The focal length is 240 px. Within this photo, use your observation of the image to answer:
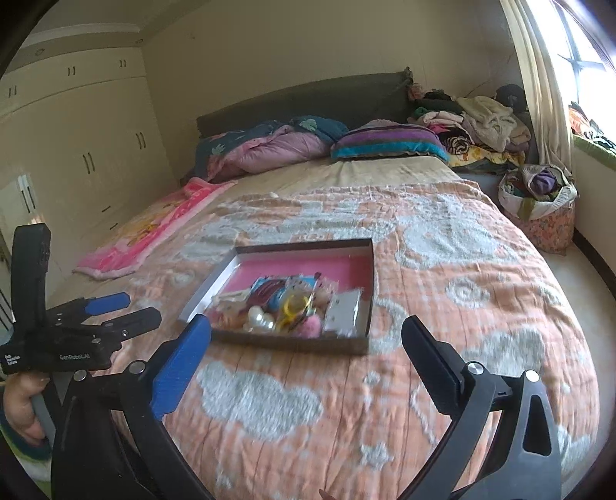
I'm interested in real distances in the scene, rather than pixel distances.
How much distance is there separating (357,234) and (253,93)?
2.224 m

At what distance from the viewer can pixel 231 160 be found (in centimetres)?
131.3

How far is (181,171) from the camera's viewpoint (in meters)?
2.595

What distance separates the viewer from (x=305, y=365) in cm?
27.7

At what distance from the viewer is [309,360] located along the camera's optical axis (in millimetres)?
282

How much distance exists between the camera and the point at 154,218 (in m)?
1.079

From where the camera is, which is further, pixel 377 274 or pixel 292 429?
pixel 377 274

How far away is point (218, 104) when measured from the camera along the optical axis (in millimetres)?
2065

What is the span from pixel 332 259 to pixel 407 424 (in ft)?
1.063

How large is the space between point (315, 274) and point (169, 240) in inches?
24.73

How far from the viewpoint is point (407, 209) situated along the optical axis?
0.586m

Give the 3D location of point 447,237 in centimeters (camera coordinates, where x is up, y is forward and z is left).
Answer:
(3.0, 43.6, -29.8)

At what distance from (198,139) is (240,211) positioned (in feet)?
7.109

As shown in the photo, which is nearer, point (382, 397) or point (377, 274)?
point (382, 397)

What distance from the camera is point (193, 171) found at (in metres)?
1.554

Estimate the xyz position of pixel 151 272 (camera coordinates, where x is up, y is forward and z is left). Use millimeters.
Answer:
(-59, 586, 457)

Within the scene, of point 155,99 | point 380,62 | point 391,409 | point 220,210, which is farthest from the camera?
point 155,99
